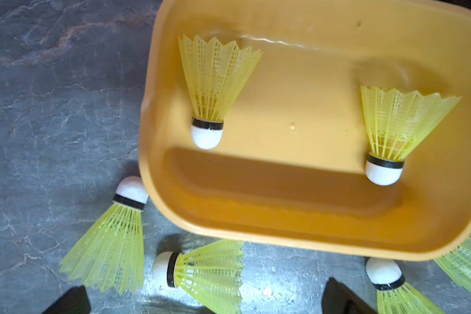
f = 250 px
Sliding the storage box at 281,187 over to the neon yellow-green shuttlecock at 205,271 would move it in the image in this vertical direction: down.
Relative to the storage box at 281,187, the neon yellow-green shuttlecock at 205,271 is on the left in the image.
